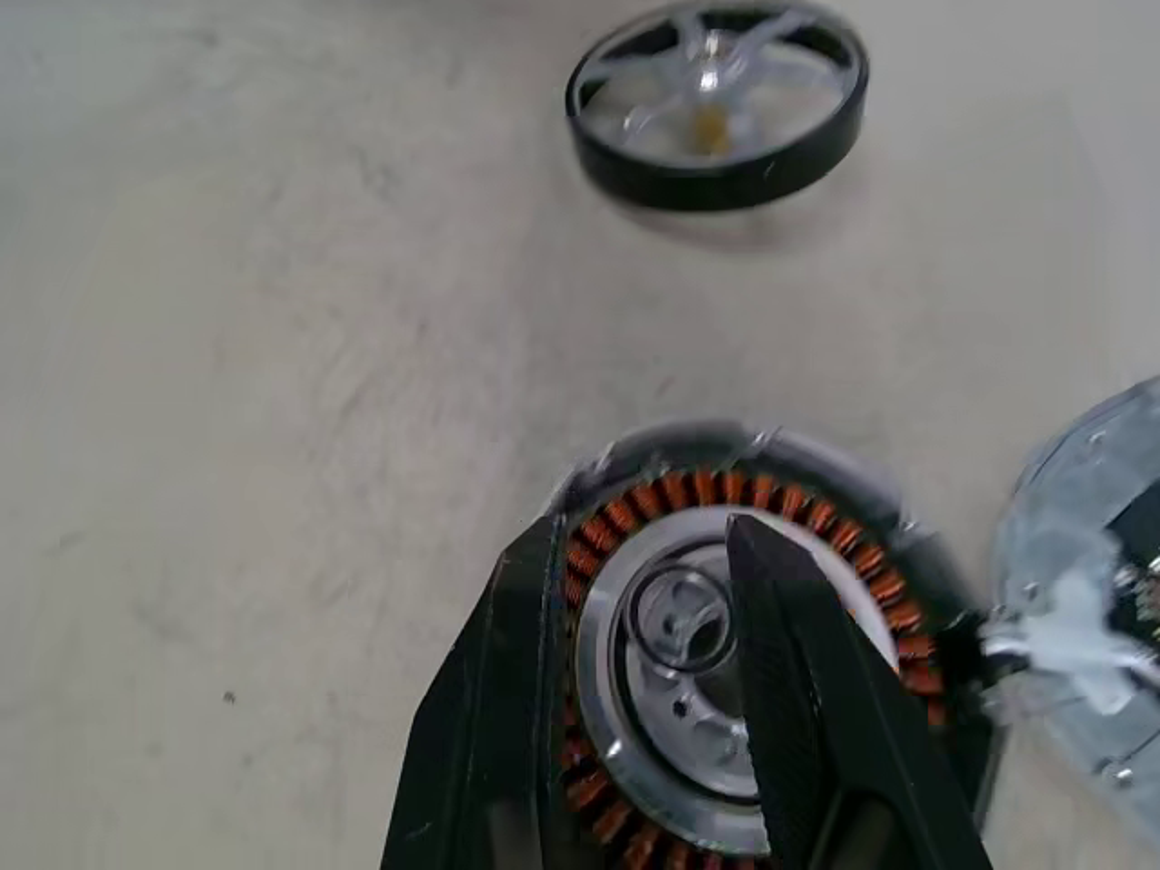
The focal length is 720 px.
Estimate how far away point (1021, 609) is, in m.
0.13
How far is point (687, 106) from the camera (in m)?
0.20
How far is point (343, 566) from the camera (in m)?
0.15
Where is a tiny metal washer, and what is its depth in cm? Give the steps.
Position in the image: (711, 55)
Opposite edges: (566, 110), (863, 104)
Size in the image = sqrt((863 - 566)**2 + (110 - 104)**2) = 297 px
Physical size ~ 8.1 cm
Distance from the camera = focal length * physical size / size in the image = 720 * 8.1 / 297 = 19.6 cm
